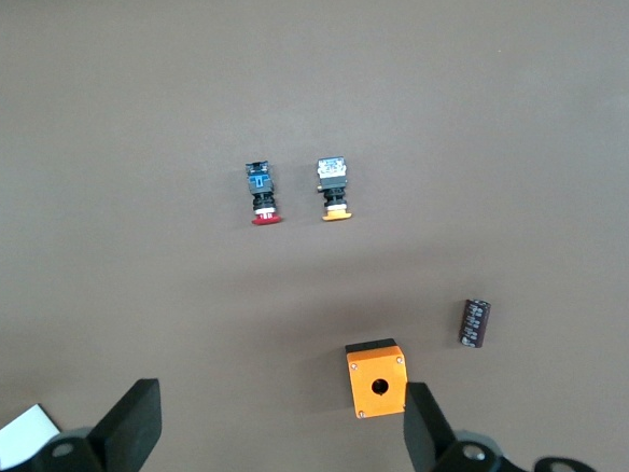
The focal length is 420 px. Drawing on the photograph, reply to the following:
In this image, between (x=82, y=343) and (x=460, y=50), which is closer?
(x=460, y=50)

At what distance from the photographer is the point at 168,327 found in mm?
590

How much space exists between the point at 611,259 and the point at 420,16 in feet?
1.40

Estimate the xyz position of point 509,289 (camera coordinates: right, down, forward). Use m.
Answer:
(0.276, 0.075, 0.586)

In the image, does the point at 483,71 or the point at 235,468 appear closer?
the point at 483,71

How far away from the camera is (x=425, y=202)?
57.3 cm

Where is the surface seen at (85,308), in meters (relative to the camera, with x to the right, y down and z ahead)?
(-0.325, 0.103, 0.586)

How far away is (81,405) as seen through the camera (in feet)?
1.97

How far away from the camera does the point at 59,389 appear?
59.8 cm

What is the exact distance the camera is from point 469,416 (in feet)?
1.98

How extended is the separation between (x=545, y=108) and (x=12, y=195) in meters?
0.74

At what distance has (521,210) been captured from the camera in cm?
57.4

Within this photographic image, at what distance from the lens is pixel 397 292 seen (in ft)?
1.92

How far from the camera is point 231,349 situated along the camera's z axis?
1.947 ft

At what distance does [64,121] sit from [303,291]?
399 millimetres

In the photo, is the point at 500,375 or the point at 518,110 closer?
the point at 518,110

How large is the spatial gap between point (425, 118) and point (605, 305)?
14.63 inches

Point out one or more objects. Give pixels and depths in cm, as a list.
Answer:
- small black cylinder [475, 323]: 56.5 cm
